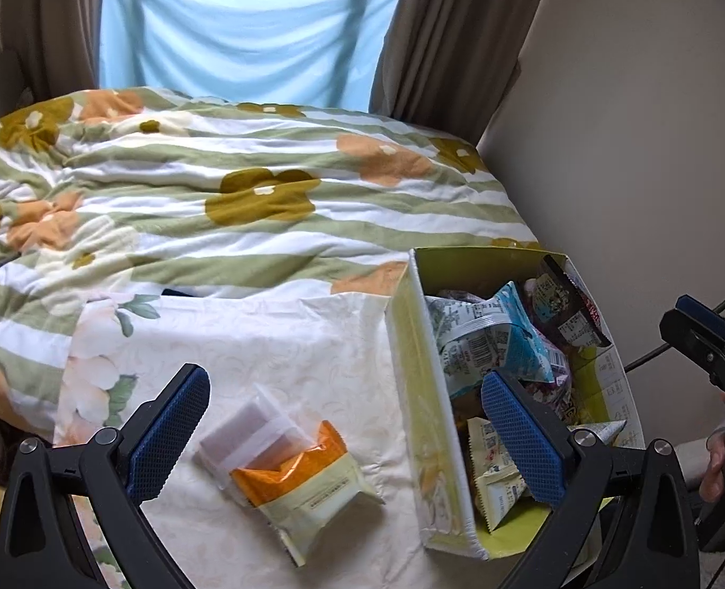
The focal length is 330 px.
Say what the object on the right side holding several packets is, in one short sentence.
It is an open cardboard box.
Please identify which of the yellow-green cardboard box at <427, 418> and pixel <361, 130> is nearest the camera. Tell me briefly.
The yellow-green cardboard box at <427, 418> is in front.
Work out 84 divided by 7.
It is 12
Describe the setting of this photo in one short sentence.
It is a bedroom, with a bed in front of a curtained window.
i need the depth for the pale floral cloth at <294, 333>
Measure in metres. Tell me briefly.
I'd estimate 0.388 m.
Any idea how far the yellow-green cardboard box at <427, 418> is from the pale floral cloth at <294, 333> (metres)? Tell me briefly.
It comes to 0.191 m.
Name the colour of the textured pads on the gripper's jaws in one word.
Blue
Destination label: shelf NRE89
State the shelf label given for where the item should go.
Shelf NRE89
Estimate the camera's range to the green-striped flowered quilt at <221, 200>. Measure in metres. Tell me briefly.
Around 0.720 m.
